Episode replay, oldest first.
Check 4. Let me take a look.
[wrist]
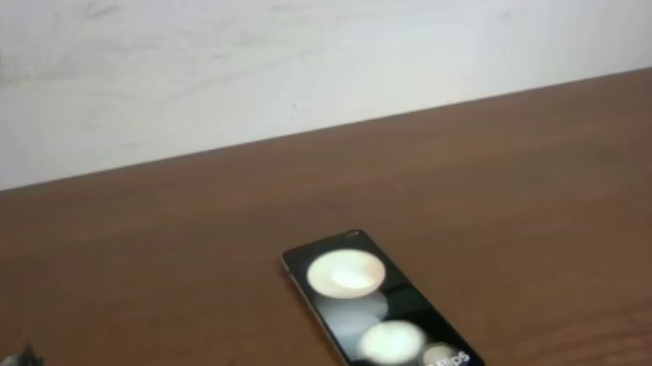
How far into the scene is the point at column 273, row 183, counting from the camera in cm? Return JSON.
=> {"estimate_cm": 53.0}
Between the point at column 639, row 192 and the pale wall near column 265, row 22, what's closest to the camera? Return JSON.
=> {"estimate": "point at column 639, row 192"}
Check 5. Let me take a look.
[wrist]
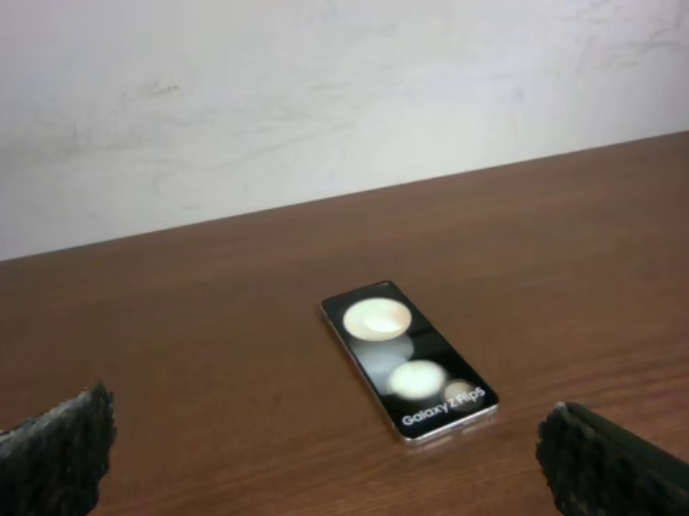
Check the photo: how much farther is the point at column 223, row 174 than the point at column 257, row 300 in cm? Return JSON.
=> {"estimate_cm": 14.5}
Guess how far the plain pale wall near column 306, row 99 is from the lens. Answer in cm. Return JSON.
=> {"estimate_cm": 56.5}
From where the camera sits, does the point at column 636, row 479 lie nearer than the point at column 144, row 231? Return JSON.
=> {"estimate": true}
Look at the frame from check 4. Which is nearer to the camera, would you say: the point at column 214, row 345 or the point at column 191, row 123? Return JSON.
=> {"estimate": "point at column 214, row 345"}
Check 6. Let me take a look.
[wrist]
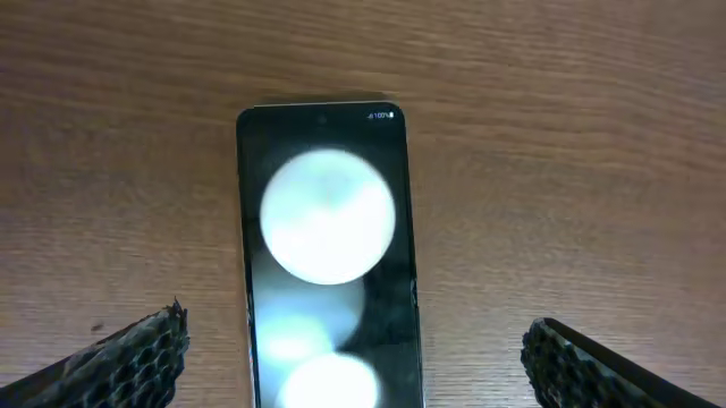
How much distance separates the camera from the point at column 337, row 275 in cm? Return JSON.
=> {"estimate_cm": 15.8}
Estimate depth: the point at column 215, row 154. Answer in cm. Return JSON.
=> {"estimate_cm": 15.9}
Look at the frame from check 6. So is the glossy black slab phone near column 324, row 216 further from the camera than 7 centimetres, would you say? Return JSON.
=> {"estimate": true}
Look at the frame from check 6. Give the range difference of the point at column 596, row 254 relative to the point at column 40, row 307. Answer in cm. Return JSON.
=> {"estimate_cm": 3.0}
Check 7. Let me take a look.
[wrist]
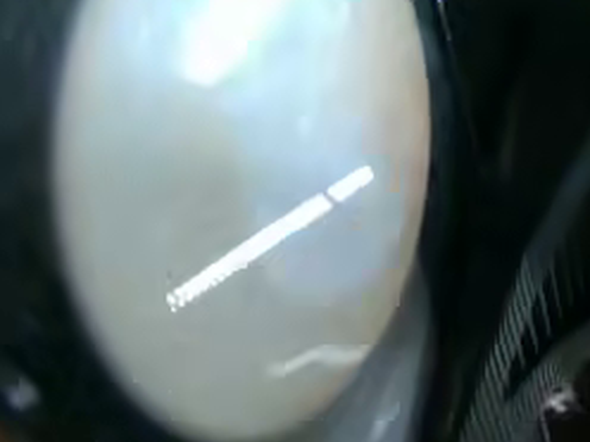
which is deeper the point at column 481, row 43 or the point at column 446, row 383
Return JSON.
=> {"estimate": "point at column 481, row 43"}
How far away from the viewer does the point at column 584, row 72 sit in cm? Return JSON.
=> {"estimate_cm": 11.8}
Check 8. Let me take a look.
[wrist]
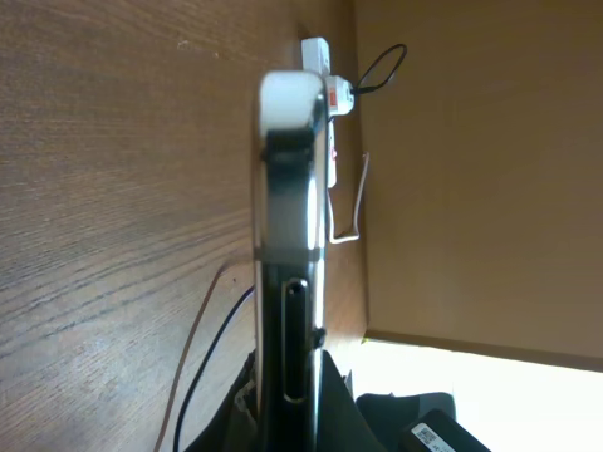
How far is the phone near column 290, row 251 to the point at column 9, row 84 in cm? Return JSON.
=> {"estimate_cm": 18.9}
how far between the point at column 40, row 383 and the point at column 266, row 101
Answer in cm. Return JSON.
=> {"estimate_cm": 20.5}
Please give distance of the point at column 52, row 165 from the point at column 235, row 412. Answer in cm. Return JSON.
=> {"estimate_cm": 18.9}
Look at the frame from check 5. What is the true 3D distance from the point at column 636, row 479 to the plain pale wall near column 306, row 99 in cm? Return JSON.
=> {"estimate_cm": 55.1}
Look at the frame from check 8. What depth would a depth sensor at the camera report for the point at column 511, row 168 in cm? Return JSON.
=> {"estimate_cm": 82.8}
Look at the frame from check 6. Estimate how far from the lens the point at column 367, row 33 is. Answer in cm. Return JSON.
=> {"estimate_cm": 17.0}
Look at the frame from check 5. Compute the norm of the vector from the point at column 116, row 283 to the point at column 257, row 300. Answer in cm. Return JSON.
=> {"estimate_cm": 17.1}
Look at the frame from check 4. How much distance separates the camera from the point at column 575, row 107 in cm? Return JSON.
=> {"estimate_cm": 63.0}
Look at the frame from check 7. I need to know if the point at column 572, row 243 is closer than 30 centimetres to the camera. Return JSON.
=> {"estimate": true}
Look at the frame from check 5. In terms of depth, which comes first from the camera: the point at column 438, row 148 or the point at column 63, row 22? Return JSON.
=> {"estimate": "point at column 63, row 22"}
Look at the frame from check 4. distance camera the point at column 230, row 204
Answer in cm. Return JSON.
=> {"estimate_cm": 50.0}
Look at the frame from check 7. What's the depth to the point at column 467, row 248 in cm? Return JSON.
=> {"estimate_cm": 11.5}
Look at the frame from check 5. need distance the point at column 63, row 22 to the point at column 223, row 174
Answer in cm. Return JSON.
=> {"estimate_cm": 22.5}
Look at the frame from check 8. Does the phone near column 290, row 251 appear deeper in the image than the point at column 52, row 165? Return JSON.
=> {"estimate": false}
